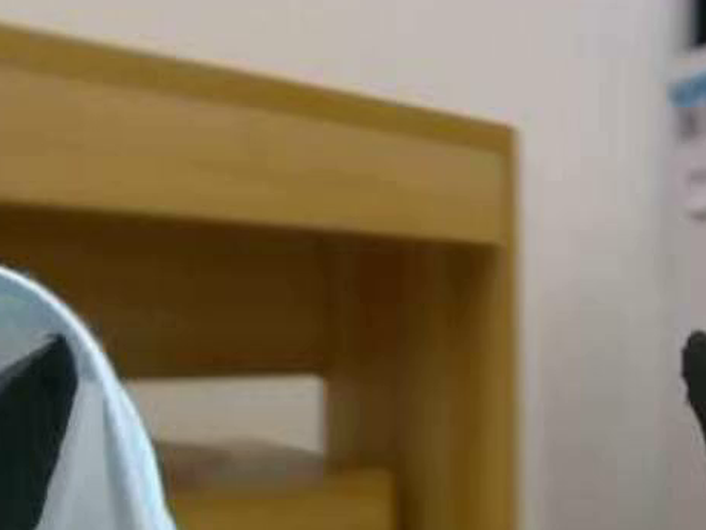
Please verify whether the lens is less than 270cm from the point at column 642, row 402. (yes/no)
yes
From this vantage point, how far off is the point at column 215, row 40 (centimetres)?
Roughly 135.9cm from the viewpoint.
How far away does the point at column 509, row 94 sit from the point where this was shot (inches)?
Somewhere near 70.5in.
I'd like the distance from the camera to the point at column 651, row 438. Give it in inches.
80.6in or so.
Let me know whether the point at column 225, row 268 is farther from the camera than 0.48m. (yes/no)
yes
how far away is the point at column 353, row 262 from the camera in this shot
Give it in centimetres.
Roughly 102.4cm from the viewpoint.
